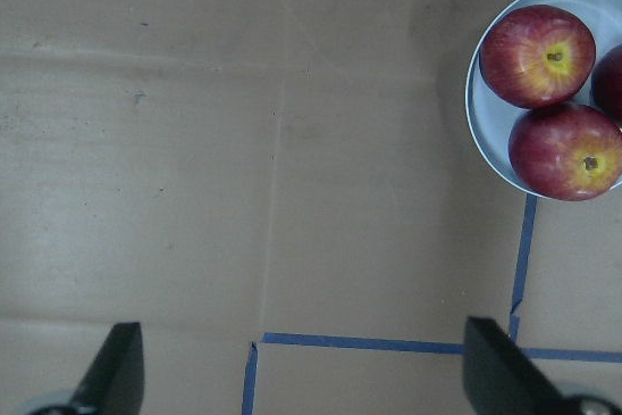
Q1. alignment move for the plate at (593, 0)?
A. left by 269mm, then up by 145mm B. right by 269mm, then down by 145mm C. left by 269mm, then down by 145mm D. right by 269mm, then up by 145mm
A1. D

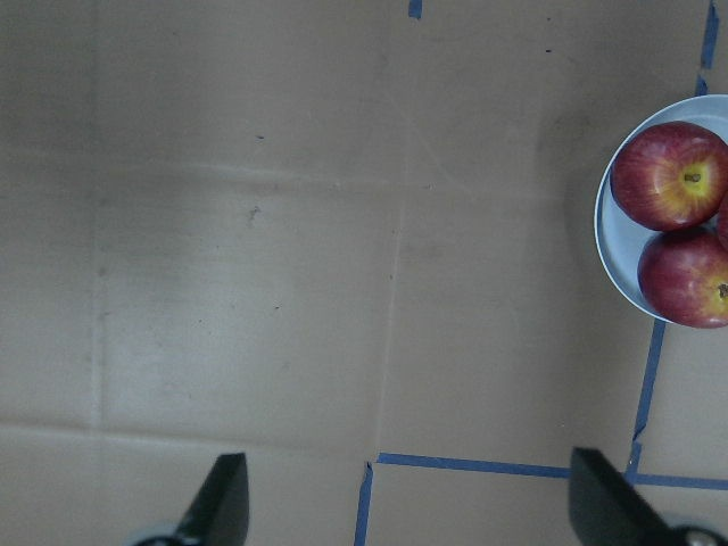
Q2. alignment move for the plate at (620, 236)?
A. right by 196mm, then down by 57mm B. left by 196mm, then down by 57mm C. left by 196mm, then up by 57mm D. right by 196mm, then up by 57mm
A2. D

